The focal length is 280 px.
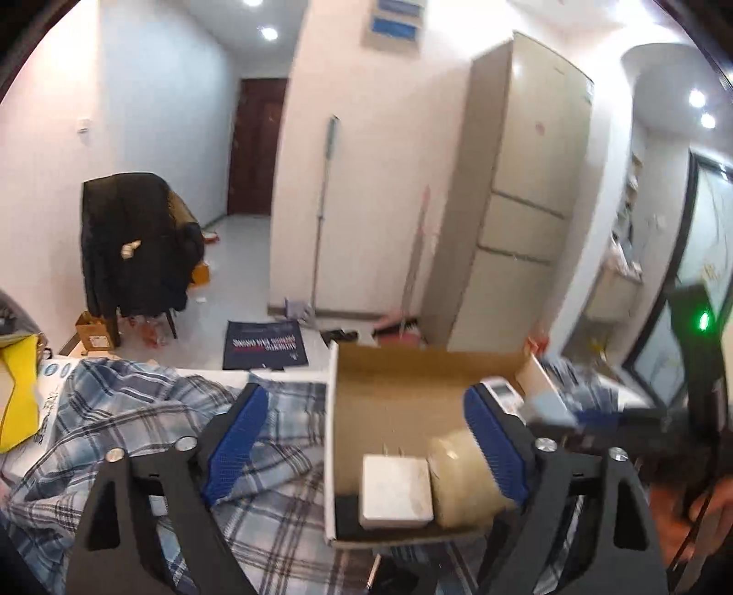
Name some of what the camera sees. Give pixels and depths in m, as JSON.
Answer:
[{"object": "white charger block", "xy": [396, 490], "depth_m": 0.152}, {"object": "bowl", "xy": [458, 481], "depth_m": 0.138}, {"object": "blue plaid cloth", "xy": [138, 412], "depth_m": 0.160}, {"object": "black jacket", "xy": [133, 242], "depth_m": 0.855}, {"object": "beige refrigerator", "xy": [527, 192], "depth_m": 0.992}]

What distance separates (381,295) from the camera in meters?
1.72

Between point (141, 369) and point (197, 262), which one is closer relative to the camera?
point (141, 369)

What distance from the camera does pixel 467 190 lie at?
1212 millimetres

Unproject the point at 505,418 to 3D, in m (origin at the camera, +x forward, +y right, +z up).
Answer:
(0.082, 0.048, -0.037)

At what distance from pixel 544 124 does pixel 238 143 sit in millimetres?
3863

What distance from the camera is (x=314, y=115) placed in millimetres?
1169

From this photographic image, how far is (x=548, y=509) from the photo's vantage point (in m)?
0.04

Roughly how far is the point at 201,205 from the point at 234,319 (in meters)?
2.20

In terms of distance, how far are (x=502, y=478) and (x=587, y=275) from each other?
1.83 m

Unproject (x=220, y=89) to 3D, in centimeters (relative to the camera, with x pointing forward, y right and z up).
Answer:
(231.7, -179.6, 270.9)

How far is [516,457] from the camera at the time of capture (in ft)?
0.21

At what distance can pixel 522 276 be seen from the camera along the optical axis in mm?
1201

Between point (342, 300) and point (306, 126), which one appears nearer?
point (306, 126)

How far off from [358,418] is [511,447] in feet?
0.62

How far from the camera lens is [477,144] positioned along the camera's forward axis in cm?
109.2

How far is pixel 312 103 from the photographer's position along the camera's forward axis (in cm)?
113.5

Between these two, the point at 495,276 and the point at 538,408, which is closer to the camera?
the point at 538,408
